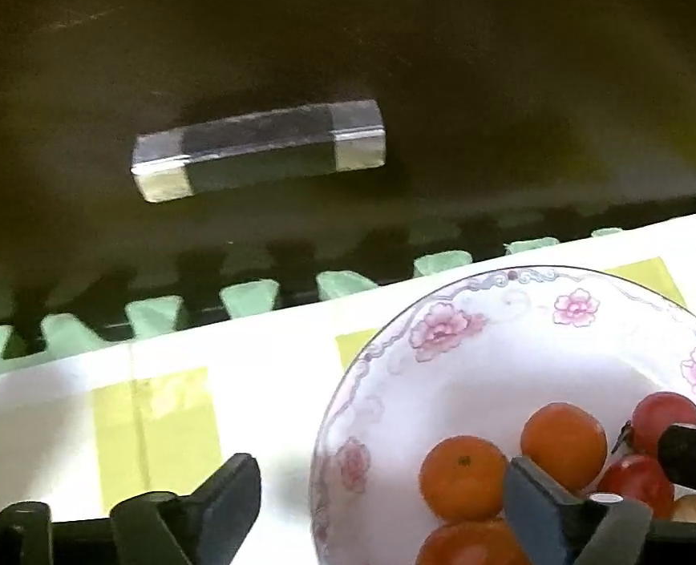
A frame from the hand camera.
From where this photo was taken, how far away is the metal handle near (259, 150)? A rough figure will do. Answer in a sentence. The scene depth at the metal handle near (259, 150) is 8 inches.
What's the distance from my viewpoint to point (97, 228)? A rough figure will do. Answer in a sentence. The estimated depth of point (97, 228) from the camera is 9 inches.
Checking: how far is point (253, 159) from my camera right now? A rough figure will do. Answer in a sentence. The range from the camera to point (253, 159) is 8 inches.
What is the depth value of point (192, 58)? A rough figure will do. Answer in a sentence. The distance between the lens and point (192, 58) is 8 inches.
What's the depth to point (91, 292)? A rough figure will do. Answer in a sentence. The z-distance from the camera to point (91, 292) is 11 inches.
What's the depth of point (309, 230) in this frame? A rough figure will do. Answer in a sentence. Point (309, 230) has a depth from the camera of 10 inches.
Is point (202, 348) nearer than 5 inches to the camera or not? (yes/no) No
